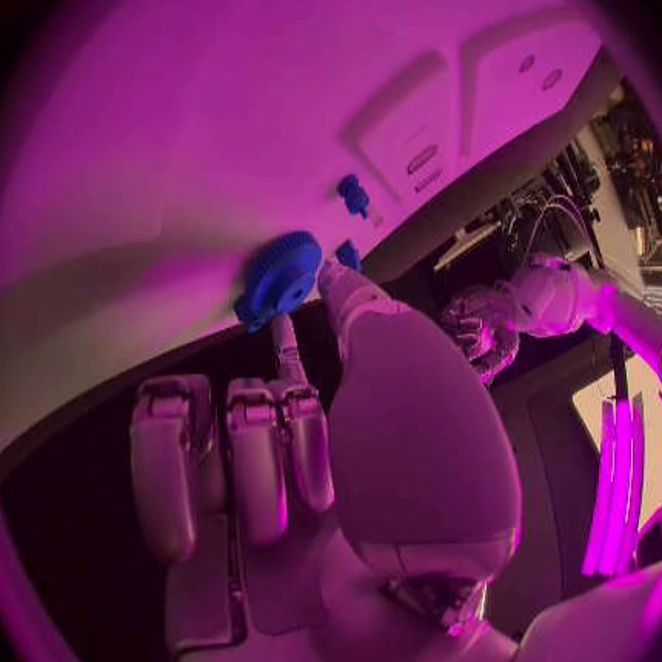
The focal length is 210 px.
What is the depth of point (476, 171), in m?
0.172
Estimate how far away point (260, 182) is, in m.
0.072
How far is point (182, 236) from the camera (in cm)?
6.7
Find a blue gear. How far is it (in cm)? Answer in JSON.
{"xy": [284, 274], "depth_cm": 13.1}
